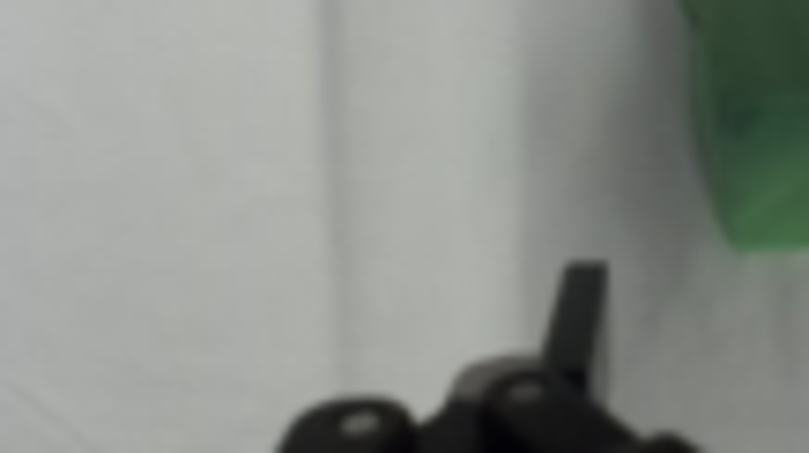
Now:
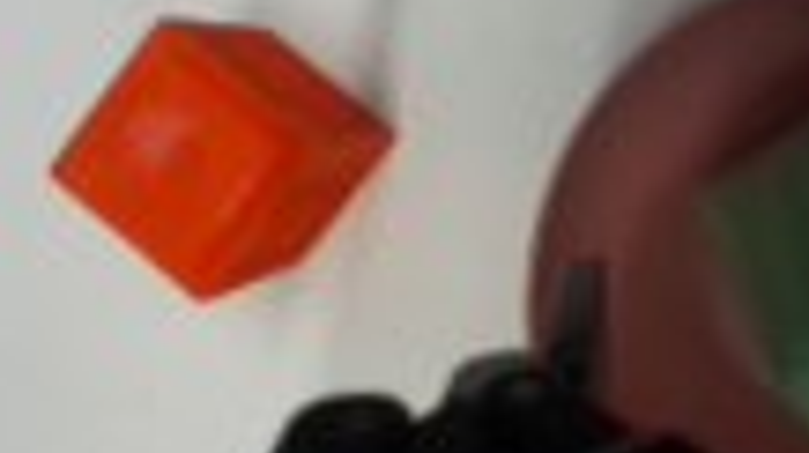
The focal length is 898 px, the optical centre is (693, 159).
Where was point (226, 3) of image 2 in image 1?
out of view
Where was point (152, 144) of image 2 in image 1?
out of view
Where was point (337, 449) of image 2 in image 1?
on the gripper
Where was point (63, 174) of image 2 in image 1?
out of view
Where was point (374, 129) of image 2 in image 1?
out of view
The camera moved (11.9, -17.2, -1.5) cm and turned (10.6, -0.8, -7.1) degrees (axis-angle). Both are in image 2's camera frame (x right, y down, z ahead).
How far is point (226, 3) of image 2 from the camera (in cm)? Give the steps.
In image 1: out of view, so can't triangulate
Estimated depth ≈ 28.6 cm
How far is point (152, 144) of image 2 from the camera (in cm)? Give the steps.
In image 1: out of view, so can't triangulate
Estimated depth ≈ 23.6 cm
